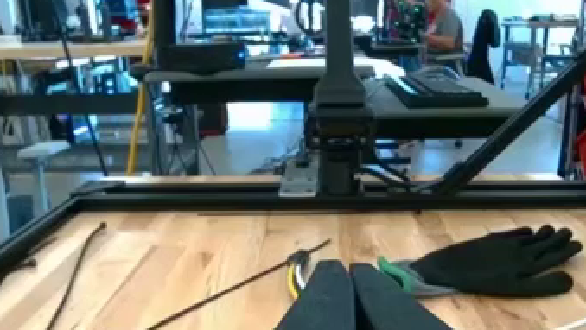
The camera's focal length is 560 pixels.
The distance from the camera to the point at column 496, row 215 exceeds that to the point at column 583, row 246 by 6.6 inches.
In this image, the depth of the point at column 446, row 135 is roughly 53.1 inches.
The straight-line distance between the point at column 127, row 246 and the point at column 272, row 318 is 10.7 inches.
Relative to the camera, the point at column 320, row 222 sits at a depth of 31.0 inches.
The distance from the camera to the point at column 272, row 318 is 21.2 inches.
From the lens, the point at column 524, row 317 is about 20.3 inches away.
The distance from the camera to the point at column 127, row 246 is 28.4 inches.
In the real scene, the point at column 496, row 215 and the point at column 524, row 317 are separated by 12.0 inches, point to point.
